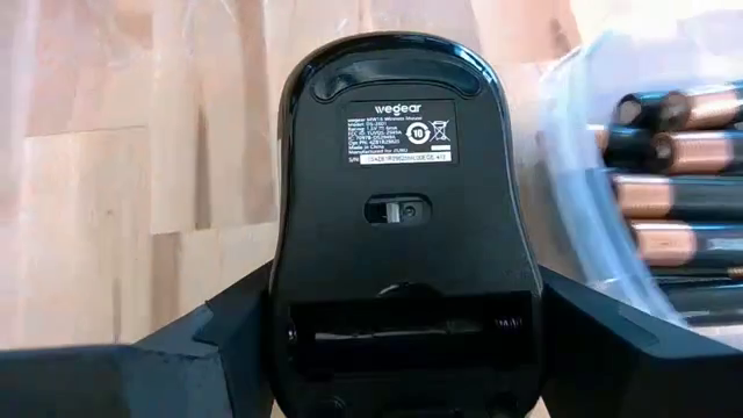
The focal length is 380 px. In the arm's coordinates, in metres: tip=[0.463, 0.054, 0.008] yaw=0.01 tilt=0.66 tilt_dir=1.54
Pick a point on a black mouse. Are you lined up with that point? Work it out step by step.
Black mouse: pixel (406, 197)
Where the gripper would land if it went straight down: (407, 273)
Gap right in the image ≈ -0.004 m
Gap up in the image ≈ 0.012 m
Image right, in the arm's axes = (cos(yaw), sin(yaw)) = (cos(0.01), sin(0.01)) = (1.000, 0.010)
Image up, in the arm's axes = (-sin(yaw), cos(yaw)) = (-0.010, 1.000)
Move = gap right × image right + gap up × image up = -0.004 × (1.000, 0.010) + 0.012 × (-0.010, 1.000) = (-0.004, 0.012) m
Goal = tip + move = (0.463, 0.054) + (-0.004, 0.012) = (0.459, 0.066) m
Distance to move = √((-0.004)² + 0.012²) = 0.013 m
Lined up (within 0.02 m)? 0.013 < 0.02, so yes
